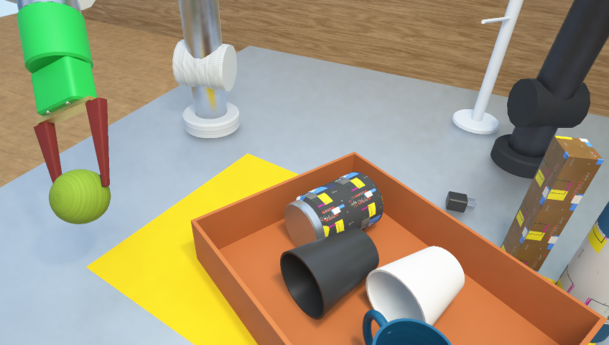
Query: Looking at the cup near (329, 269), how wide is it, in mm? No need to be exact.
Result: 76 millimetres
Query: What size is the cup near (329, 269) along its longest edge, in mm? No need to be exact.
Result: 126 millimetres
Query: Not the pixel distance, the real one: how far is the cup near (329, 269) from the box near (551, 199), in mm? No need to be exact.
Result: 278 millimetres
